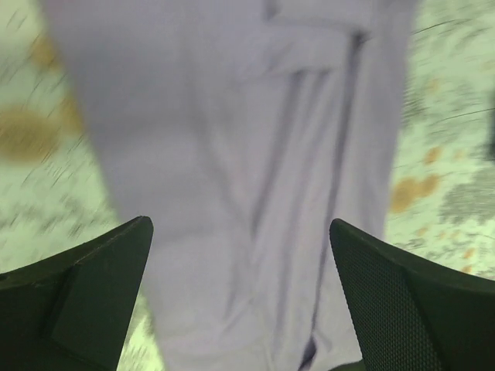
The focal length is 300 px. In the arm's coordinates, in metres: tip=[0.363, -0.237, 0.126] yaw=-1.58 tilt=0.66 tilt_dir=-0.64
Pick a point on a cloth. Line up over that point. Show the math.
Cloth: at (241, 156)
Going straight down, the gripper lands at: (185, 169)
Gap right in the picture ≈ 0.048 m
Gap up in the picture ≈ 0.005 m
Picture right, in the arm's axes = (cos(yaw), sin(yaw)) = (cos(-1.58), sin(-1.58)) = (-0.009, -1.000)
Picture up, in the arm's axes = (-sin(yaw), cos(yaw)) = (1.000, -0.009)
Move = gap right × picture right + gap up × picture up = 0.048 × (-0.009, -1.000) + 0.005 × (1.000, -0.009) = (0.005, -0.048) m
New position = tip + move = (0.363, -0.237) + (0.005, -0.048) = (0.368, -0.285) m
Length of the move = √(0.005² + (-0.048)²) = 0.048 m
Lined up before moving (within 0.02 m)? 0.048 ≥ 0.02, so no
